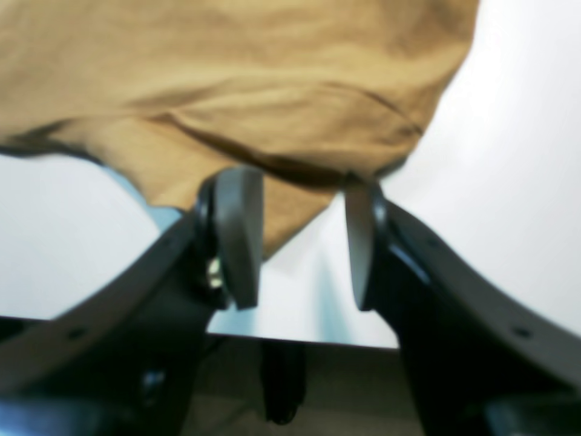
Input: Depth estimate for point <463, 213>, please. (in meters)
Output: 0.155 m or so.
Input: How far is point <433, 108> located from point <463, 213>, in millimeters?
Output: Best guess: 52 mm.
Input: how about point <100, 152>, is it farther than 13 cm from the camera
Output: Yes
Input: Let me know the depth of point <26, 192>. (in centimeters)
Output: Maybe 21.5 cm.
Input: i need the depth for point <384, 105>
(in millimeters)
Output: Close to 148 mm.
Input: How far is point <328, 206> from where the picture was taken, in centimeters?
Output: 17.0 cm.
